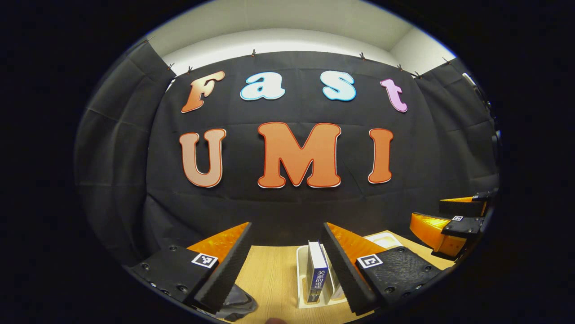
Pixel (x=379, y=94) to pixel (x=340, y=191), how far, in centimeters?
65.6 cm
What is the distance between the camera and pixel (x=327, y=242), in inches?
4.7 in
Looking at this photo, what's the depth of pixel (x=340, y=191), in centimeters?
60.7 cm
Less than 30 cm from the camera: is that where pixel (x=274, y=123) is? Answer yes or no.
no
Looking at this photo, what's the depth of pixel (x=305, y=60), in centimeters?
60.9 cm
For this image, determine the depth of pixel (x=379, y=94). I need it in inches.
23.4 in
